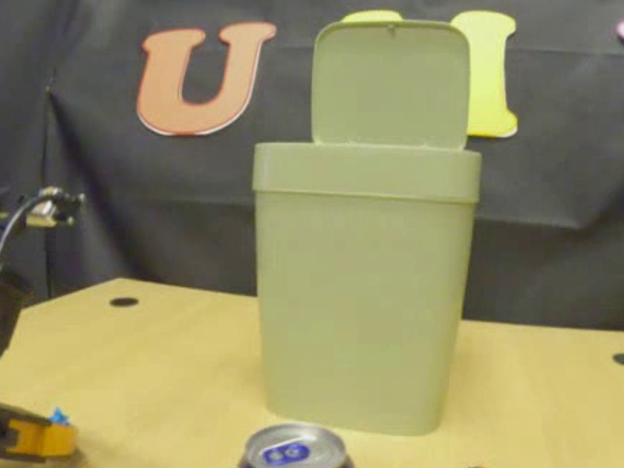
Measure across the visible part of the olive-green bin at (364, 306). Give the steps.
True span ≈ 18.6 cm
Edge pixels: (255, 209), (473, 233)
Span in pixels = √((473 − 255)² + (233 − 209)²) = 219 px
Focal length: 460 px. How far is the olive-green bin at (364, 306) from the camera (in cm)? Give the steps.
Depth = focal length × true span ÷ span in pixels = 460 × 18.6 ÷ 219 = 39.1 cm
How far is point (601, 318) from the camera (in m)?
0.76
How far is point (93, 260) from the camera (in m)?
0.95
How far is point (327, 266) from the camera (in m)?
0.39
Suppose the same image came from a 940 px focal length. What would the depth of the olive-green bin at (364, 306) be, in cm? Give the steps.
Depth = focal length × true span ÷ span in pixels = 940 × 18.6 ÷ 219 = 79.8 cm
